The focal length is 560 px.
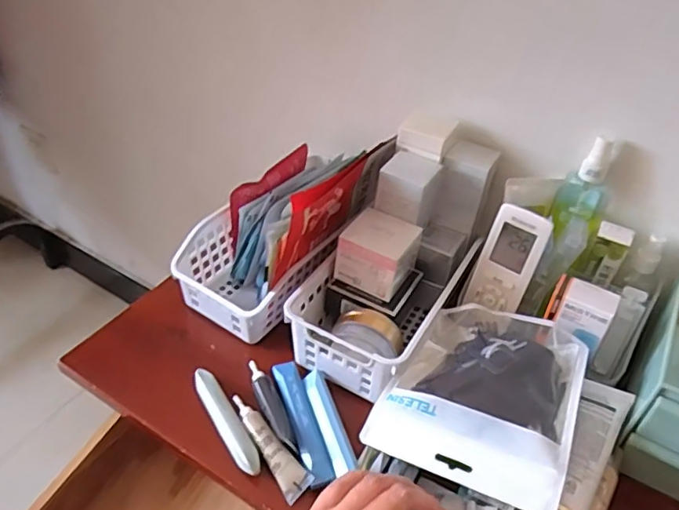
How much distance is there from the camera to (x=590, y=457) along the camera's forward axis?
44.1cm

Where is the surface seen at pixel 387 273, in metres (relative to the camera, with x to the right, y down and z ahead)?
(0.046, 0.017, 0.532)

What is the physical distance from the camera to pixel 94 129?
1115mm

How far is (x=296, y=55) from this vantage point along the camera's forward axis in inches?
46.52

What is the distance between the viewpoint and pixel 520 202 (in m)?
0.568

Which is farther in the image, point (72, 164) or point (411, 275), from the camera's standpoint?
point (72, 164)

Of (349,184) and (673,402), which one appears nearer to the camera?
(673,402)

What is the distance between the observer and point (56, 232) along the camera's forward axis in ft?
4.149

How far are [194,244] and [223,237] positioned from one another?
0.147ft

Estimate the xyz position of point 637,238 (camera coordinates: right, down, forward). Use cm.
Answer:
(28.3, -1.6, 53.3)

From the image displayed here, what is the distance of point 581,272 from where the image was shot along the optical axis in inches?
22.18

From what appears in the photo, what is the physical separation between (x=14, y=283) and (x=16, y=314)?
3.03 inches

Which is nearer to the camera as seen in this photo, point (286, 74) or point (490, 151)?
point (490, 151)

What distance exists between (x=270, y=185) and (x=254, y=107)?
0.668 m

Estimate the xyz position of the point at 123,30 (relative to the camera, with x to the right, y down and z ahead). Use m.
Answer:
(-0.400, -0.414, 1.037)

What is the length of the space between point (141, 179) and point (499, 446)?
100.0 centimetres

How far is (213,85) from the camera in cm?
117.5

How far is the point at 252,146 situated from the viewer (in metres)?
1.257

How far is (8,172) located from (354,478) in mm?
1148

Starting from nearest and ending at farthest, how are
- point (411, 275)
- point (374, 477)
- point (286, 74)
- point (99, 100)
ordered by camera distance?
point (374, 477), point (411, 275), point (99, 100), point (286, 74)

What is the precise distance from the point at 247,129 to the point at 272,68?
0.140 meters

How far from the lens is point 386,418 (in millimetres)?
462

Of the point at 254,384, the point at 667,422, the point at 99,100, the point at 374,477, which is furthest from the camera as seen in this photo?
the point at 99,100
